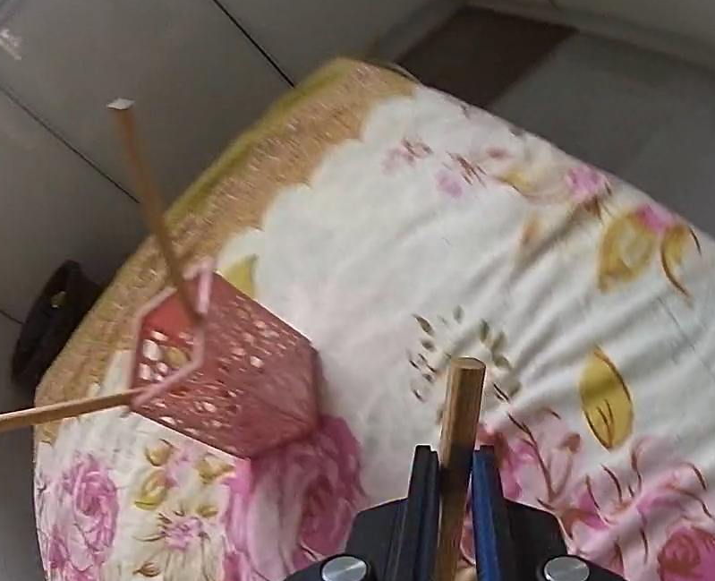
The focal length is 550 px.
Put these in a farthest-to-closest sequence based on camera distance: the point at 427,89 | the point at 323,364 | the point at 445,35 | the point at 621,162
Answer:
the point at 445,35, the point at 621,162, the point at 427,89, the point at 323,364

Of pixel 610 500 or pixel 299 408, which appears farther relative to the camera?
pixel 299 408

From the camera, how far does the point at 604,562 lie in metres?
0.19

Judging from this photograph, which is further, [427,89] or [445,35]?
[445,35]

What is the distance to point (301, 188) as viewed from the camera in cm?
49.8

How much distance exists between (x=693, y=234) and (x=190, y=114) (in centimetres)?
103.3

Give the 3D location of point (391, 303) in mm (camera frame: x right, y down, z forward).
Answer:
(22, 9, 353)

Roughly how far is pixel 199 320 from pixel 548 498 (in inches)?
7.76

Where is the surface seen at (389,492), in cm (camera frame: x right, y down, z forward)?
(1.5, 10.6, 27.8)

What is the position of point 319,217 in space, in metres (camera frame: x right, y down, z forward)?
(-0.033, -0.061, 0.456)

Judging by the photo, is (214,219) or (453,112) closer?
(453,112)

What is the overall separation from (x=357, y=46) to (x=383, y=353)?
1.00 metres

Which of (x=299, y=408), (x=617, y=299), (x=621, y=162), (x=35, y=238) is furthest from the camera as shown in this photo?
(x=35, y=238)

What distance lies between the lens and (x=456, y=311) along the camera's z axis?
12.42 inches

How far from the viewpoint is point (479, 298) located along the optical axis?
0.31 metres

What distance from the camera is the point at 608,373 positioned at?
23.6cm

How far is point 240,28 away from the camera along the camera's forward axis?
1.02 meters

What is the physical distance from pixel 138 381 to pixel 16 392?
33.38 inches

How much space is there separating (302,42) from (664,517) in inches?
44.32

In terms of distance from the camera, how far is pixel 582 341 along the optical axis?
253mm

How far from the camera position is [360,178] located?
0.45 metres

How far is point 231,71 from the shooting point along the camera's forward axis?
1.06m

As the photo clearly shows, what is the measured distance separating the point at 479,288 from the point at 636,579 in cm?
18.2
